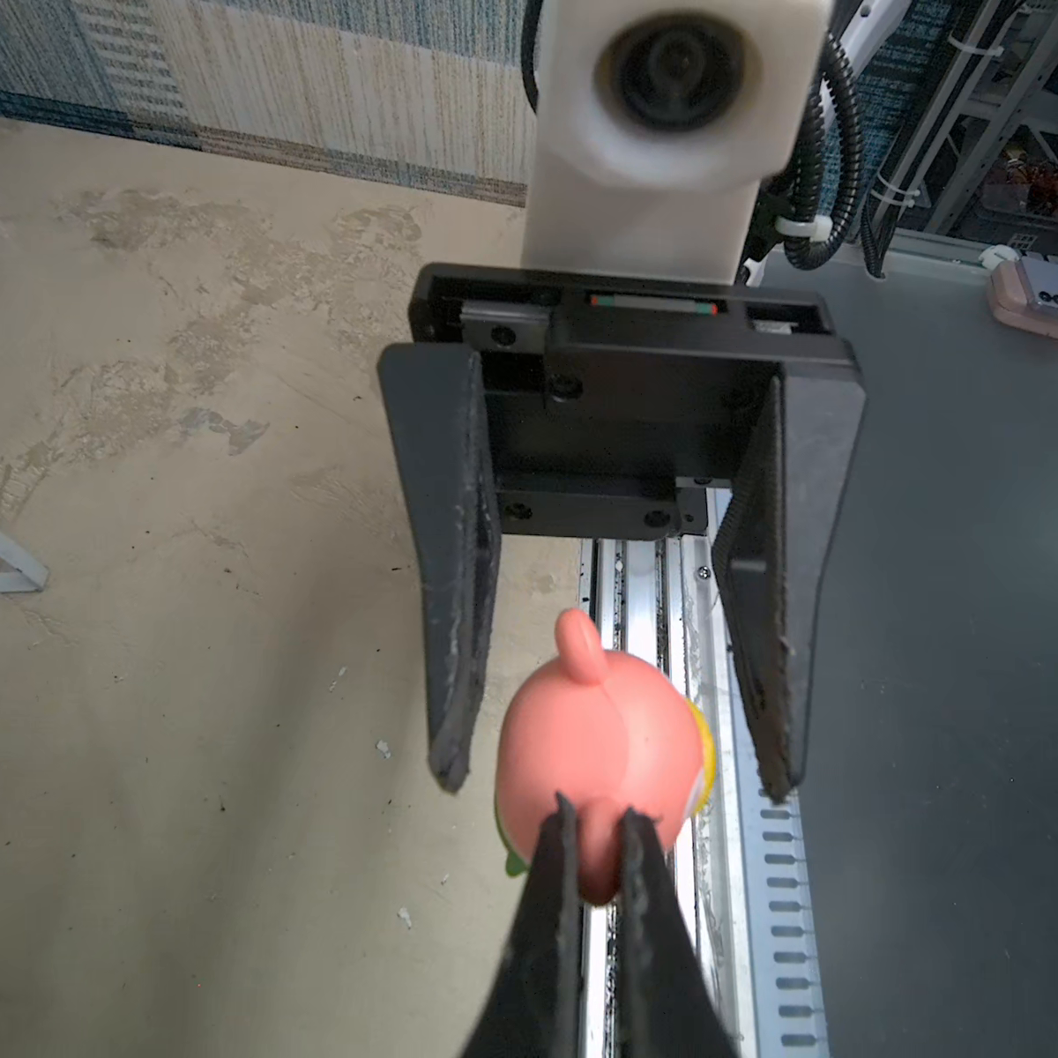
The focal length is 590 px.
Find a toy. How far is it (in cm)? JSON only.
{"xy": [607, 740], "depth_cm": 10.1}
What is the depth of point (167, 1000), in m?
0.275
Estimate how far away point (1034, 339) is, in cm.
64.9
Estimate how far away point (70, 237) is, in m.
0.503
